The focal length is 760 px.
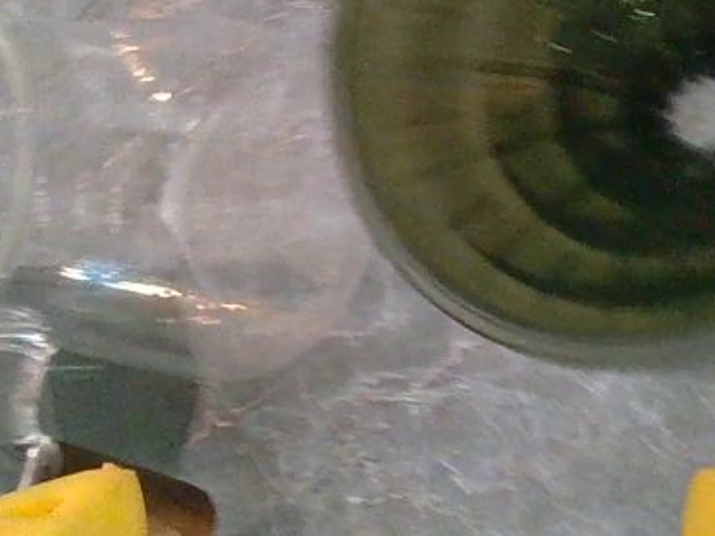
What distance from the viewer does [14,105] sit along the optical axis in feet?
1.18

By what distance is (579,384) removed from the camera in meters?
0.20

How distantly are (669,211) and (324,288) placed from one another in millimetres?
125

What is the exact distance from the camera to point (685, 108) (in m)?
0.18

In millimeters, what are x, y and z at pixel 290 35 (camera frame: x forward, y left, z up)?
(258, 23, 80)

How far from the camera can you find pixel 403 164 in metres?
0.14

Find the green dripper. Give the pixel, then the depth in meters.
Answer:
(654,54), 0.166 meters

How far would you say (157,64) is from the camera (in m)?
0.30

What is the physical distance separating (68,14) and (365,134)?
25.1 cm

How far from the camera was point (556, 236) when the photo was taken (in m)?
0.14

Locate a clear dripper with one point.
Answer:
[78,191]

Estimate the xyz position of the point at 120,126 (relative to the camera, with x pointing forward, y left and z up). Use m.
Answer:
(0.312, 0.097, 0.058)

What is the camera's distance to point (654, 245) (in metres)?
0.13

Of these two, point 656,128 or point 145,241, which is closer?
point 656,128

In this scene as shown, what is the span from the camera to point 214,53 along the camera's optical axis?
0.920 ft

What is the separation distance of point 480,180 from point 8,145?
0.29 meters

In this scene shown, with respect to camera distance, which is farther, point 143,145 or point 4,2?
point 4,2

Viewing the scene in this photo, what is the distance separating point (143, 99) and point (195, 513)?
0.534 feet

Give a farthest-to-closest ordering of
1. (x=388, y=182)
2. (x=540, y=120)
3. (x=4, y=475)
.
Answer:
(x=4, y=475), (x=540, y=120), (x=388, y=182)
